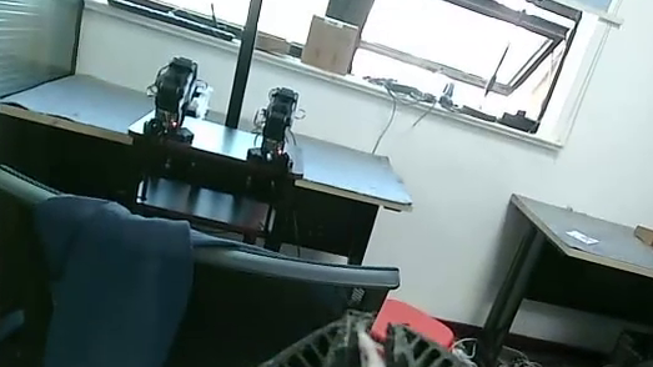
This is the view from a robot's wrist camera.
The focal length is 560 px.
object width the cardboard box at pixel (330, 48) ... 16 cm
